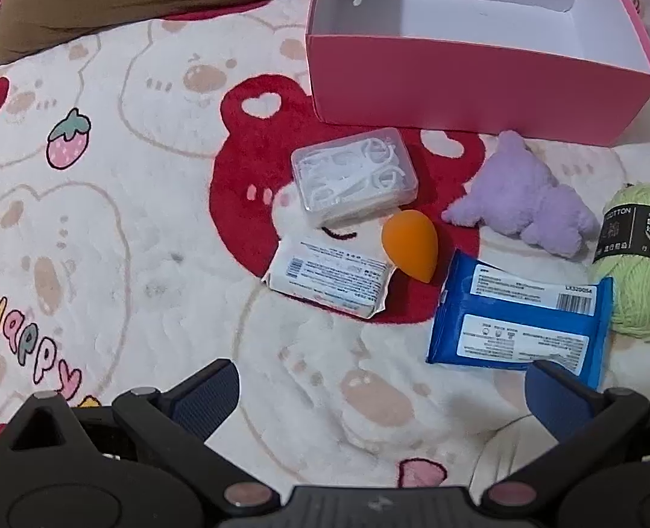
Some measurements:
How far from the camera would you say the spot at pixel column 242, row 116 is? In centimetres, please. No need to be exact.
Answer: 41
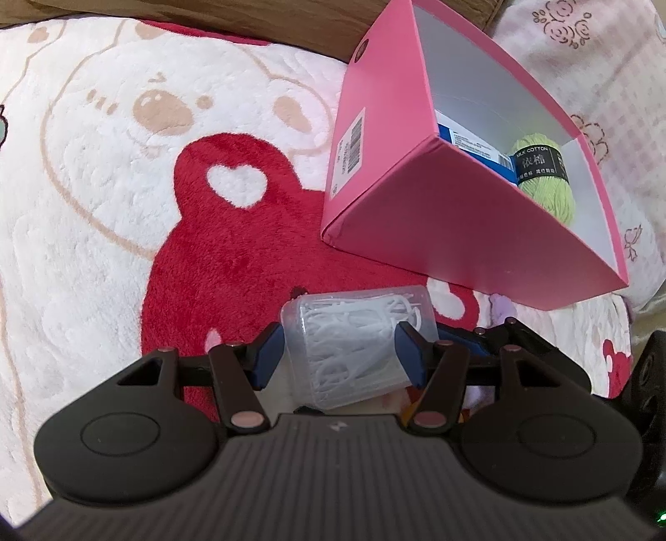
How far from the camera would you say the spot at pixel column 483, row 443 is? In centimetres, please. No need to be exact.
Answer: 5
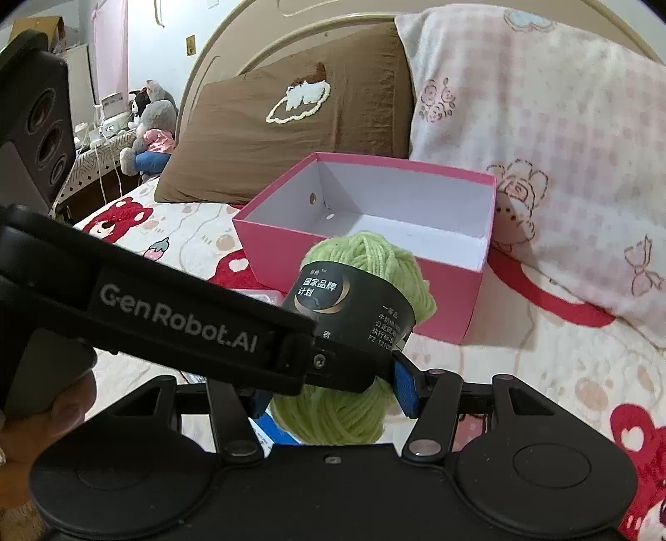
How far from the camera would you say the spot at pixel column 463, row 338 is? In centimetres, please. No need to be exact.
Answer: 30
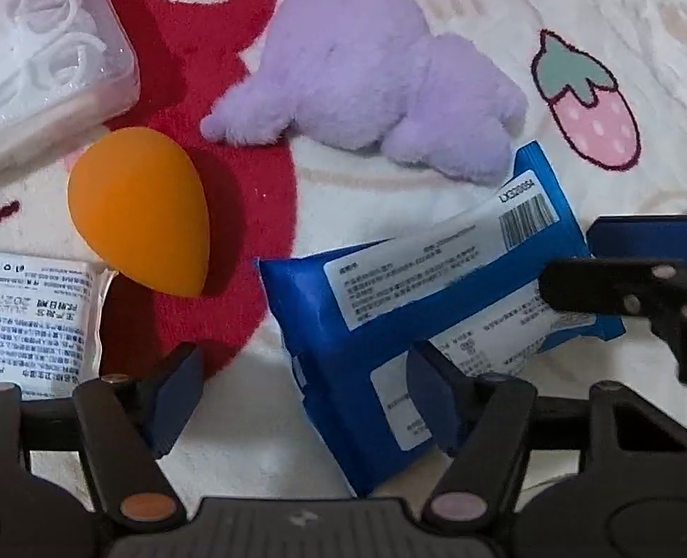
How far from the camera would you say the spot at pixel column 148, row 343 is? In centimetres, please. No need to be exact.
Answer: 15
